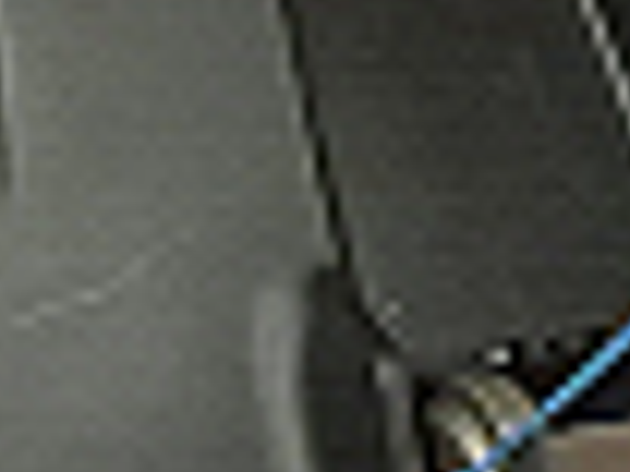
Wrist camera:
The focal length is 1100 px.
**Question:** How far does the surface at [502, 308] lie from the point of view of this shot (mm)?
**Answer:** 478 millimeters

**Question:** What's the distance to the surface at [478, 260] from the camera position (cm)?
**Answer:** 48.4 centimeters

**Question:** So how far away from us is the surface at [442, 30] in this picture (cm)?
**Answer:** 52.9 centimeters

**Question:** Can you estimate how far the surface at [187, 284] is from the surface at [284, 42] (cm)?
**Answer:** 11.4 centimeters

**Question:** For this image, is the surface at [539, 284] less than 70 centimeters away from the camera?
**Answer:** yes

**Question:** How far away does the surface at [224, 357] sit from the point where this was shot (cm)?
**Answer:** 42.1 centimeters

